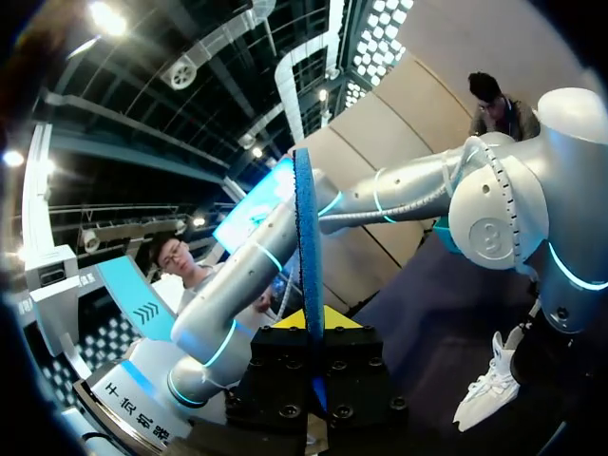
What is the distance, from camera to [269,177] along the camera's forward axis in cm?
176.5

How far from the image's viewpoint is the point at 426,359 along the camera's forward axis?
42.2cm

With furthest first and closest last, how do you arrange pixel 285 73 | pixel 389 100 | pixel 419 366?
pixel 285 73, pixel 389 100, pixel 419 366

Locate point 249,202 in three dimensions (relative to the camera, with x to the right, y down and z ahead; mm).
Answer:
(-631, -285, 1760)

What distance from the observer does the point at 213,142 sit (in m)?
4.91

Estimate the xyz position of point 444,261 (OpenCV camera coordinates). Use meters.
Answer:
(0.509, 0.113, 0.686)

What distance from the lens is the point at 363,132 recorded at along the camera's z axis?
2.10m

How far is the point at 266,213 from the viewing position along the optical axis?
178.5cm

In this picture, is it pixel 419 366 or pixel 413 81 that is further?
pixel 413 81

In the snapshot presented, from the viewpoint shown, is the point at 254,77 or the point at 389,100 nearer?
the point at 389,100

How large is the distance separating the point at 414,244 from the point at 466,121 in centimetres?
184.9

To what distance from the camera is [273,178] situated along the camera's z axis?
5.801 ft

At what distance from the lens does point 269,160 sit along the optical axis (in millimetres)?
6647

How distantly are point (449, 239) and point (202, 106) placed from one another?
5.36 m

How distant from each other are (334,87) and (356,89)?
2.269 feet

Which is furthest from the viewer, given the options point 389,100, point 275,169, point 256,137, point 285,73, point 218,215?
point 218,215

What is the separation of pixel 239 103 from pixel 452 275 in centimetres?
560.2

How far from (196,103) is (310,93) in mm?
3548

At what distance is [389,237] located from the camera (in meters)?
2.06

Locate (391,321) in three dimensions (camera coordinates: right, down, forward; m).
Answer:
(0.289, 0.343, 0.689)

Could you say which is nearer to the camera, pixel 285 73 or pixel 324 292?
pixel 324 292

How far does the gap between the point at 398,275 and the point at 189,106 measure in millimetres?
5160

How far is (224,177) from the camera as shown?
593.5 centimetres
